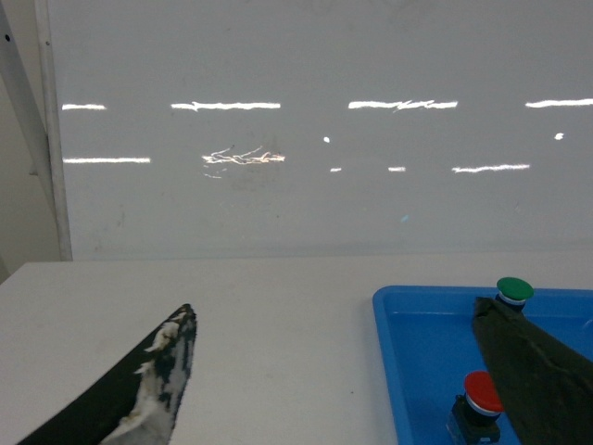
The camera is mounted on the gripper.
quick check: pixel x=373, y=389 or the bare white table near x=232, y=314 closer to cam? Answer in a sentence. Checking pixel x=373, y=389 against the bare white table near x=232, y=314, the one with less depth is pixel x=373, y=389.
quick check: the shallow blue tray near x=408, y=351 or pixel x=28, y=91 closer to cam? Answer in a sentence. Checking the shallow blue tray near x=408, y=351 against pixel x=28, y=91, the one with less depth is the shallow blue tray near x=408, y=351.
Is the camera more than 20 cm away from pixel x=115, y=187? yes
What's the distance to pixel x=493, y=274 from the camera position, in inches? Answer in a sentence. The distance between the lens and pixel x=493, y=274 is 23.0 in.
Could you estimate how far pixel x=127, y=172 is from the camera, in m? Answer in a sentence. Seen from the camera, pixel x=127, y=172 lies at a depth of 0.611 m.
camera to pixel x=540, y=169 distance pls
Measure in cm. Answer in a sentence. Pixel x=540, y=169 lies at roughly 63.9 cm from the camera.
